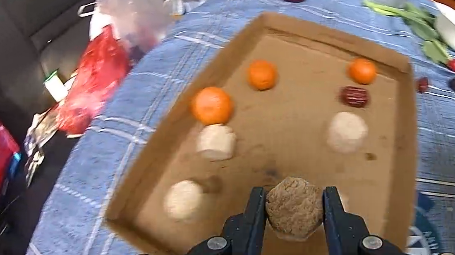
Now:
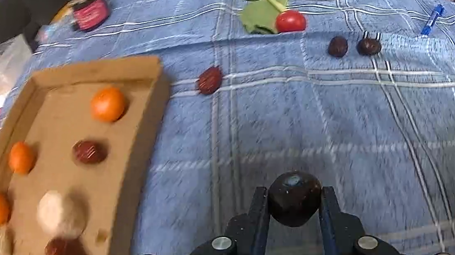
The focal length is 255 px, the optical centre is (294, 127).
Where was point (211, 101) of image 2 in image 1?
[423, 97]
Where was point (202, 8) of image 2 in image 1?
[397, 31]
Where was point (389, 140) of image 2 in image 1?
out of view
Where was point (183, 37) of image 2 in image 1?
[404, 50]
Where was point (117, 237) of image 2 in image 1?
[410, 153]
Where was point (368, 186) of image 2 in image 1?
out of view
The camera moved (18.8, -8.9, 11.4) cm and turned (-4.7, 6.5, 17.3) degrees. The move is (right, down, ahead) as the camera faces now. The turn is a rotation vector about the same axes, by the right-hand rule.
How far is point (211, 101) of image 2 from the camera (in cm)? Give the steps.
Same point in image 1: (423, 97)
Lens distortion: too large to triangulate
Depth: about 20.8 cm
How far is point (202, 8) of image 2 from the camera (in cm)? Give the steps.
Same point in image 1: (397, 31)
Lens distortion: too large to triangulate
Depth: about 28.8 cm
